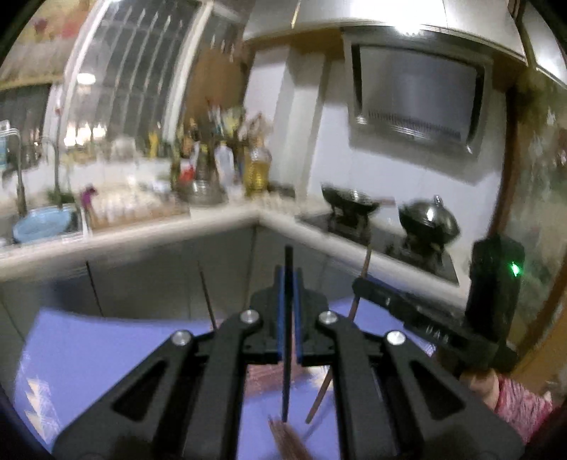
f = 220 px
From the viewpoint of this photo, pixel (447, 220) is 72.6 centimetres away.
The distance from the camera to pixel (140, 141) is 95.3 centimetres.
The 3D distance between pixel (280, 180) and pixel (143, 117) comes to 101.9 centimetres.
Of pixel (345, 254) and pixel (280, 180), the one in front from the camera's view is pixel (345, 254).
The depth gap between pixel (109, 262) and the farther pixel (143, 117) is 52.7 centimetres.
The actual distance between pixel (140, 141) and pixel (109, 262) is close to 78.9 centimetres.
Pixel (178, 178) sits 108.8 centimetres from the camera.
